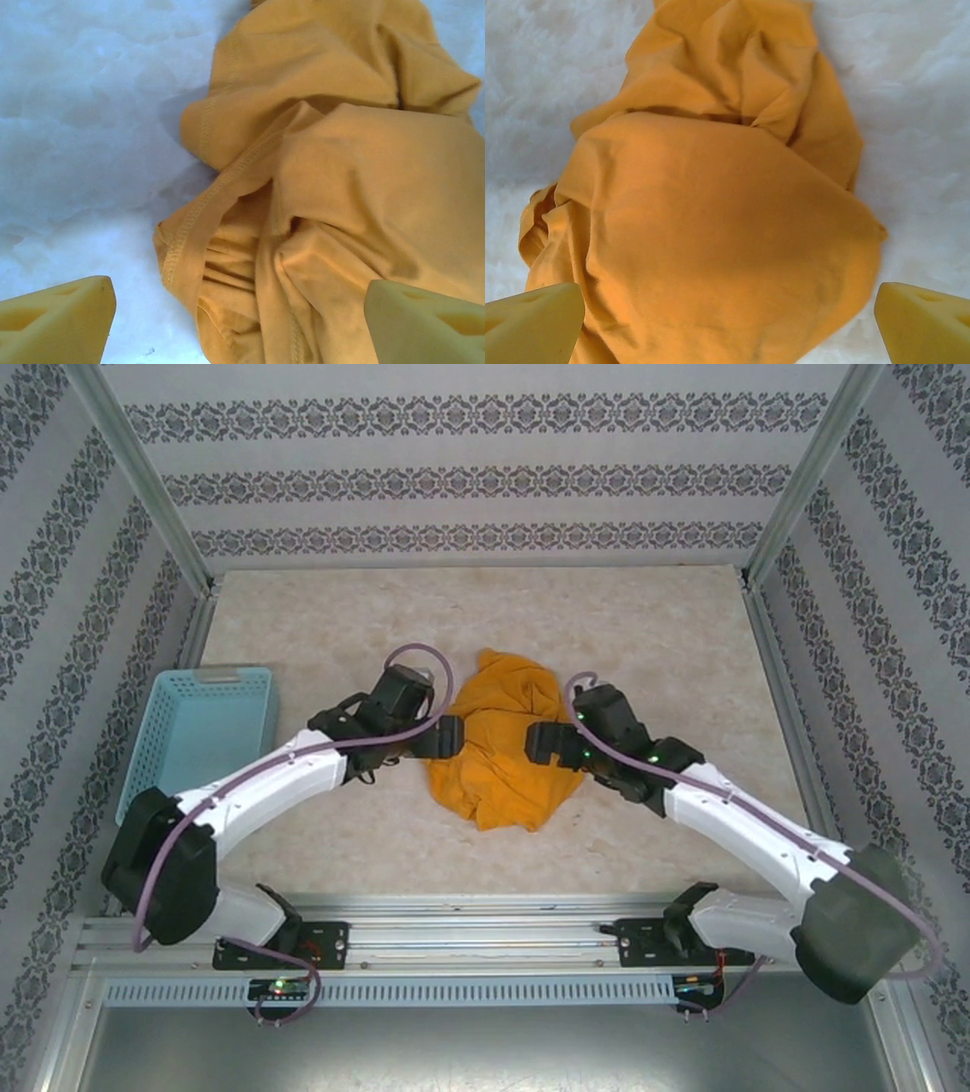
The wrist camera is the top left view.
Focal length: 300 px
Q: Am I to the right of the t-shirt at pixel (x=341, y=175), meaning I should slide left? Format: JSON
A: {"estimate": false}
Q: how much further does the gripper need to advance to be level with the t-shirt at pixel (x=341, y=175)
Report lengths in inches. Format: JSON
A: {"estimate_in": 3.3}
